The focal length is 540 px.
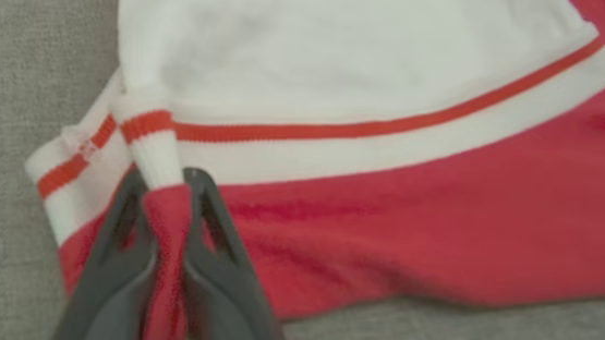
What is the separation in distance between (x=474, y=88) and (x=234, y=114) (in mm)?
76

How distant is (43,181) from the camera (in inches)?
4.04

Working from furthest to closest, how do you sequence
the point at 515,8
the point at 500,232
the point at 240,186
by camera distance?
the point at 515,8
the point at 500,232
the point at 240,186

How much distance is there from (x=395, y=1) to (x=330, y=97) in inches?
1.96

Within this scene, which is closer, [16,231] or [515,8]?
[16,231]

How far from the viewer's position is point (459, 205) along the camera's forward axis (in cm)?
14.7

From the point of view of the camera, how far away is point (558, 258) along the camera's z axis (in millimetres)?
148

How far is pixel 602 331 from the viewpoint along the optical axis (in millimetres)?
141

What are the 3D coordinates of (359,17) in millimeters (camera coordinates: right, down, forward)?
(17, -47, 173)

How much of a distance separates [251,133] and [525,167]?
0.074 m

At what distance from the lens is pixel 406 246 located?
132mm

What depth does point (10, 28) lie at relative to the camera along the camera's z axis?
12.5cm

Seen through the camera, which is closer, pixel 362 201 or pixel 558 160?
pixel 362 201

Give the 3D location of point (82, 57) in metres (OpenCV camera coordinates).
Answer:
(-0.056, -0.030, 0.129)

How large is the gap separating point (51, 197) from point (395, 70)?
10.7 centimetres

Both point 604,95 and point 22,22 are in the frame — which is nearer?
point 22,22

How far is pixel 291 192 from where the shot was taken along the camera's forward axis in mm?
128

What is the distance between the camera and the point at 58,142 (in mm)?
108

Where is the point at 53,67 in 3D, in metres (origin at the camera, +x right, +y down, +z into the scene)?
(-0.061, -0.026, 0.123)

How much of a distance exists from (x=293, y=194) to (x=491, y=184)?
5.5 centimetres

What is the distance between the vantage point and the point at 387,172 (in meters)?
0.144

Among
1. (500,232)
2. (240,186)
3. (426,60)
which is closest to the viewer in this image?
(240,186)

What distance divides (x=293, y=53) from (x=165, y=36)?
0.038 metres
